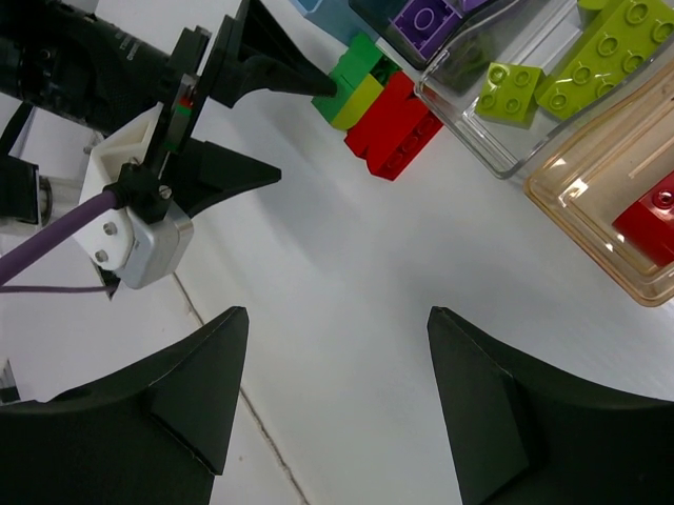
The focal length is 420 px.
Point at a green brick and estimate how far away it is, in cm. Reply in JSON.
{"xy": [507, 100], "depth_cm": 24.7}
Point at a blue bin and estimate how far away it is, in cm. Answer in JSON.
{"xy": [333, 16], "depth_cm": 28.4}
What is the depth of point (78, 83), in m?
0.206
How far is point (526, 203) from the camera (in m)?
0.264
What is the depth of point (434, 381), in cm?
29.9
